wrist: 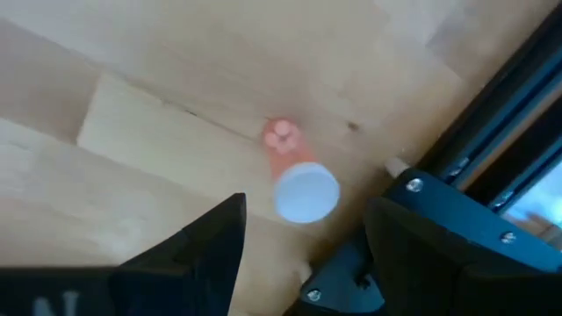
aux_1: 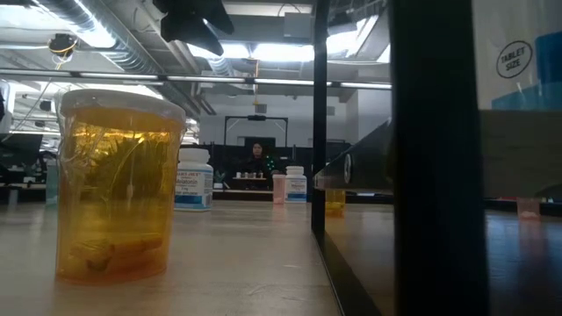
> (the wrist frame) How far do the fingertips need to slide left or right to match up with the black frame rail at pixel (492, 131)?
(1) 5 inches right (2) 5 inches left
1
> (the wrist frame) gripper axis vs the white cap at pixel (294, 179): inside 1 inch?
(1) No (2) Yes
2
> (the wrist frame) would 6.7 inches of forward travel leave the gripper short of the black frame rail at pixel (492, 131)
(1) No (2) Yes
1
